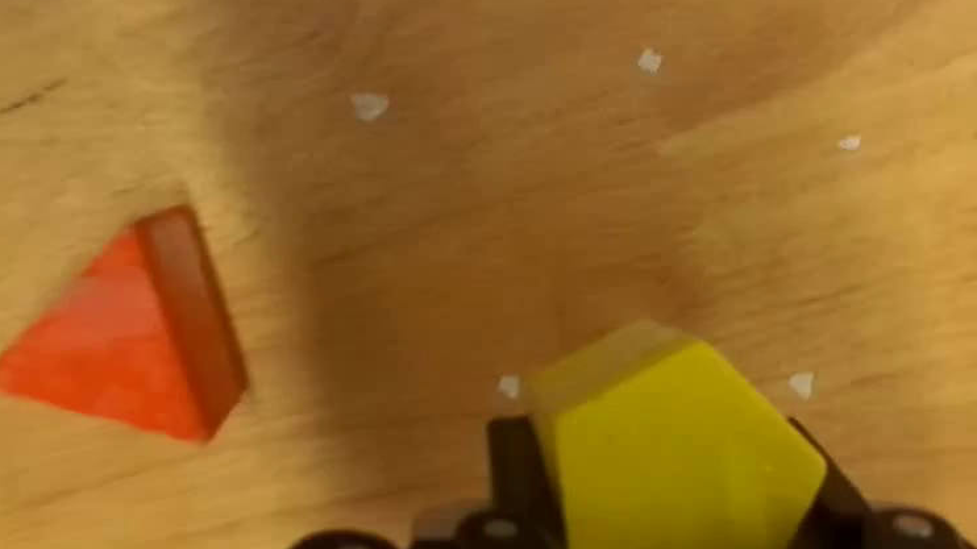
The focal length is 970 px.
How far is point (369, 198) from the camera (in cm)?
23.8
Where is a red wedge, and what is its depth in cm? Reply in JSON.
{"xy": [113, 339], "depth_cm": 20.2}
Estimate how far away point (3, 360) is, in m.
0.20
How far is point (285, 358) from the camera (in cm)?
24.8
